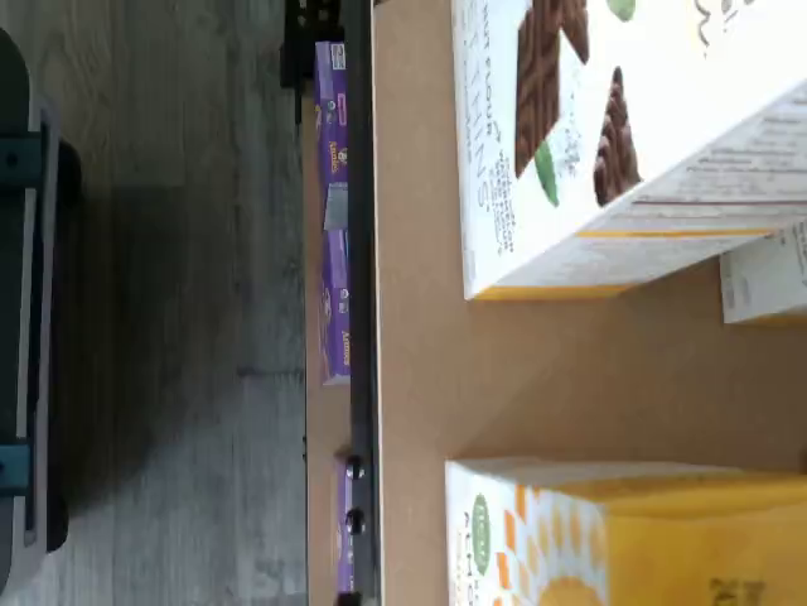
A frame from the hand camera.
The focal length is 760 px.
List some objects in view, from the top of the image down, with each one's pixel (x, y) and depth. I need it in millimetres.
- purple box: [329, 77], 725 mm
- yellow and white box: [605, 147], 142 mm
- yellow and white box: [763, 282], 249 mm
- purple box: [334, 313], 703 mm
- purple box: [344, 540], 682 mm

